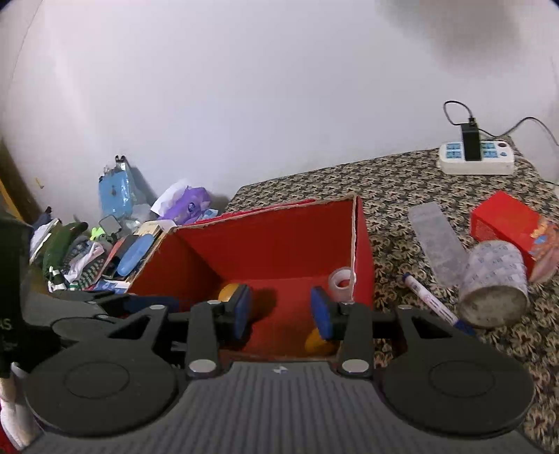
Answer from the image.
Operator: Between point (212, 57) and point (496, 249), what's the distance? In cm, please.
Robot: Measured in 3D, the distance from point (212, 57) to point (496, 249) is 69.7 cm.
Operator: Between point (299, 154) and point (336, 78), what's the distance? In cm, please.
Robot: Measured in 3D, the distance from point (299, 154) to point (336, 78) is 22.8 cm.
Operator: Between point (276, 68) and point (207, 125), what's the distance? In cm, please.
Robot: Measured in 3D, the distance from point (276, 68) to point (207, 125) is 26.2 cm.
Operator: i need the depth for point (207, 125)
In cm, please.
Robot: Measured from the camera, point (207, 125) is 68.4 cm away.
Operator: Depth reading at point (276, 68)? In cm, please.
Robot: As far as I can tell, point (276, 68) is 53.8 cm from the camera.
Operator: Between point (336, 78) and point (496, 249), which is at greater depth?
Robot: In this photo, of point (336, 78) and point (496, 249), the more distant one is point (336, 78).
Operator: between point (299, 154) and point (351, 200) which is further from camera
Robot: When point (299, 154) and point (351, 200) are compared by camera distance, the farther is point (299, 154).
